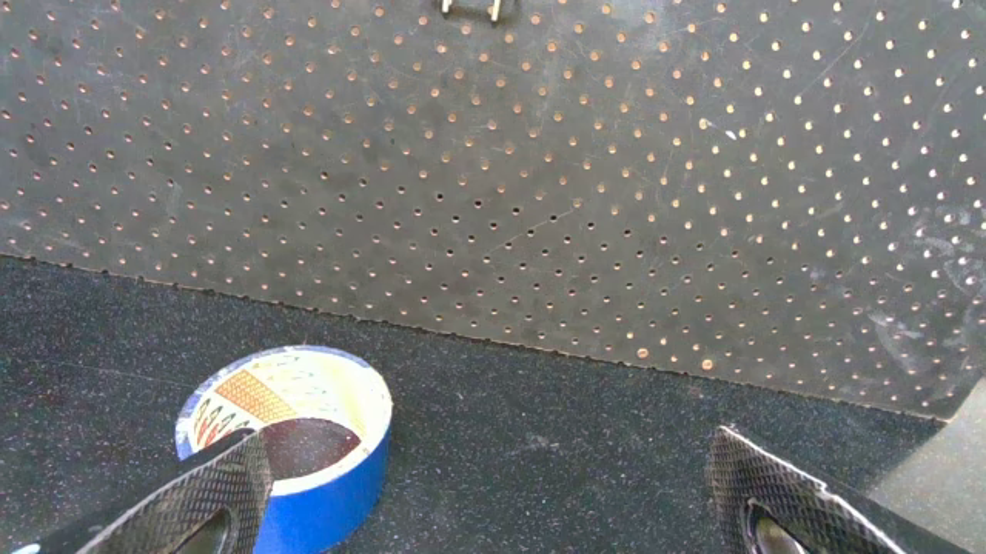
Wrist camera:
Query: In a per-half count of items, which half's total, left or right, does the tape roll add to?
Result: left
Query: On which side of the tape roll, right or left as the camera sees it, should a brace go so it doesn't tip when the gripper pulls it sideways?
Result: right
